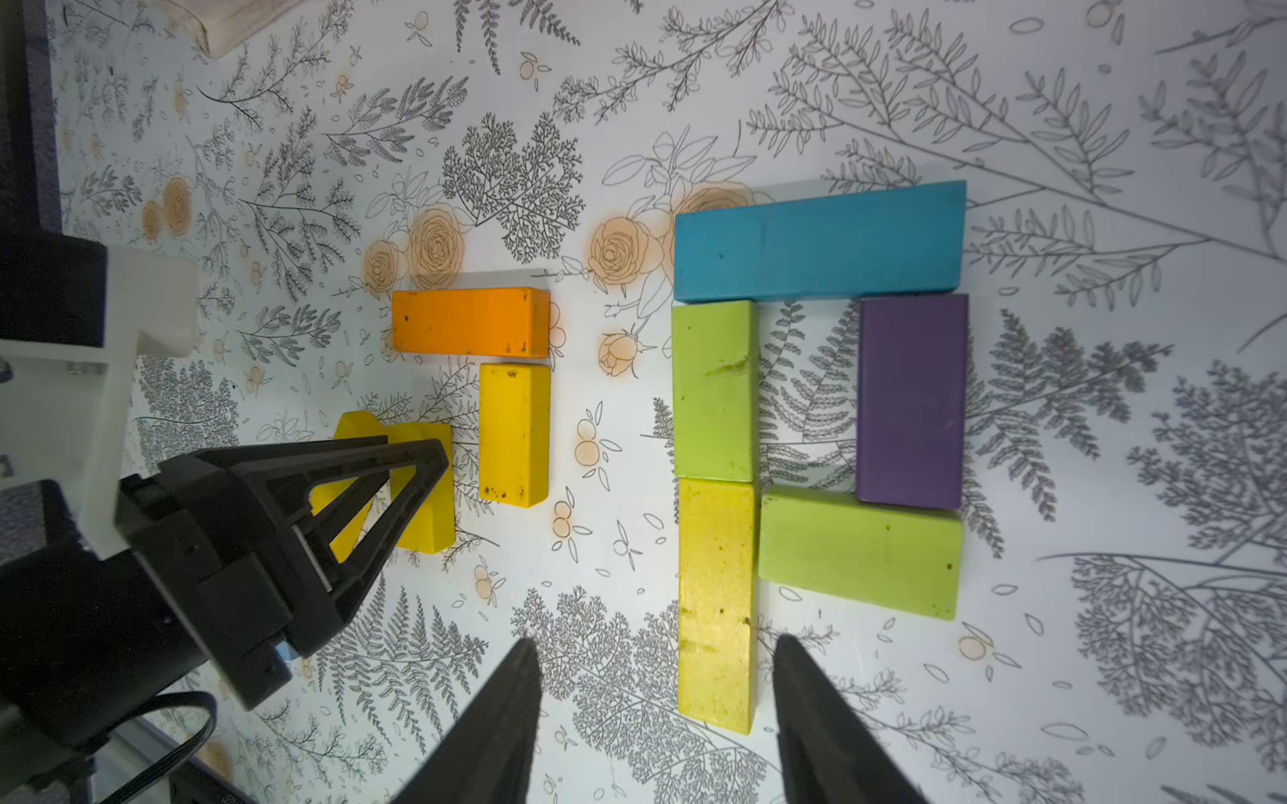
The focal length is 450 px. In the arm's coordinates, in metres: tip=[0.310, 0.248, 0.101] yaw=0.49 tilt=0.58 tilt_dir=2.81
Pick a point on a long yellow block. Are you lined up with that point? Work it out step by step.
Long yellow block: pixel (717, 506)
Where the gripper would land: (736, 545)
Gap right in the image ≈ -0.007 m
Gap up in the image ≈ 0.013 m
Image right, in the arm's axes = (cos(yaw), sin(yaw)) = (cos(0.49), sin(0.49)) = (0.882, 0.471)
Image up, in the arm's axes = (-sin(yaw), cos(yaw)) = (-0.471, 0.882)
Move = gap right * image right + gap up * image up = -0.007 * (0.882, 0.471) + 0.013 * (-0.471, 0.882) = (-0.012, 0.008) m
New position = tip + move = (0.310, 0.248) + (-0.012, 0.008) = (0.298, 0.256) m
Length of the move = sqrt((-0.012)^2 + 0.008^2) = 0.014 m
Lined up (within 0.02 m)? 0.014 < 0.02, so yes
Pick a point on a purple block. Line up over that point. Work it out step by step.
Purple block: pixel (913, 339)
Where the gripper would land: (736, 545)
Gap right in the image ≈ 0.054 m
Gap up in the image ≈ 0.067 m
Image right, in the arm's axes = (cos(yaw), sin(yaw)) = (cos(0.49), sin(0.49)) = (0.882, 0.471)
Image up, in the arm's axes = (-sin(yaw), cos(yaw)) = (-0.471, 0.882)
Move = gap right * image right + gap up * image up = 0.054 * (0.882, 0.471) + 0.067 * (-0.471, 0.882) = (0.016, 0.085) m
New position = tip + move = (0.310, 0.248) + (0.016, 0.085) = (0.326, 0.333) m
Length of the move = sqrt(0.016^2 + 0.085^2) = 0.086 m
Lined up before moving (within 0.02 m)? 0.086 >= 0.02, so no
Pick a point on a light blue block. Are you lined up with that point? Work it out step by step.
Light blue block: pixel (865, 244)
Where the gripper would land: (736, 545)
Gap right in the image ≈ 0.040 m
Gap up in the image ≈ 0.096 m
Image right, in the arm's axes = (cos(yaw), sin(yaw)) = (cos(0.49), sin(0.49)) = (0.882, 0.471)
Image up, in the arm's axes = (-sin(yaw), cos(yaw)) = (-0.471, 0.882)
Move = gap right * image right + gap up * image up = 0.040 * (0.882, 0.471) + 0.096 * (-0.471, 0.882) = (-0.010, 0.104) m
New position = tip + move = (0.310, 0.248) + (-0.010, 0.104) = (0.300, 0.352) m
Length of the move = sqrt((-0.010)^2 + 0.104^2) = 0.104 m
Lined up (within 0.02 m)? 0.104 >= 0.02, so no
